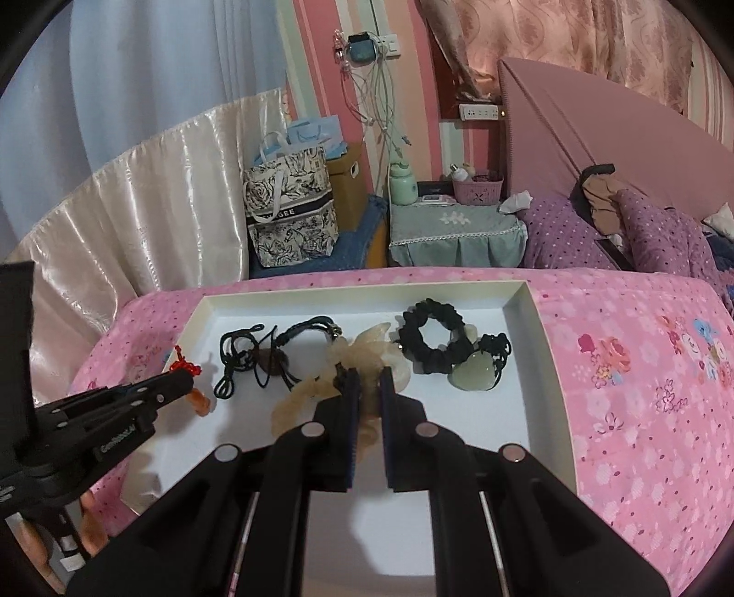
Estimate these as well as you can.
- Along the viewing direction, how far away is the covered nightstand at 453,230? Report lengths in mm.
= 883
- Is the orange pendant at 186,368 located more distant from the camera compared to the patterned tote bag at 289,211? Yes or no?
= no
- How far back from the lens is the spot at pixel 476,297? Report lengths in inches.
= 9.5
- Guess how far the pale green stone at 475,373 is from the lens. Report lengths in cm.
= 19.7
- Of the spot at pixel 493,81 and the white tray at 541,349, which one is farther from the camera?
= spot at pixel 493,81
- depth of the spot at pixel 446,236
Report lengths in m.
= 0.865
